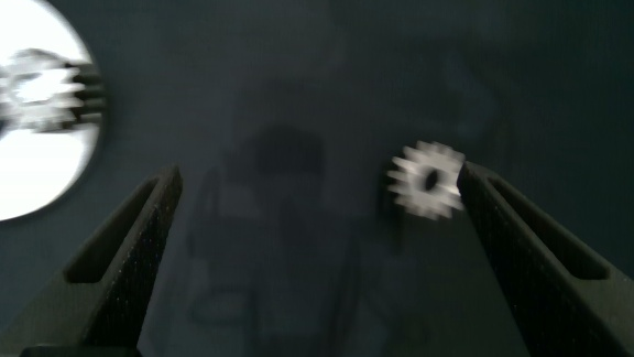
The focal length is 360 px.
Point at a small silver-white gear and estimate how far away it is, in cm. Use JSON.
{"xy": [429, 202], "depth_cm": 20.9}
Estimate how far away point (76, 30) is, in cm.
20.4
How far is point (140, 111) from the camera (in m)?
0.211
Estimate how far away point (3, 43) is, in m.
0.199
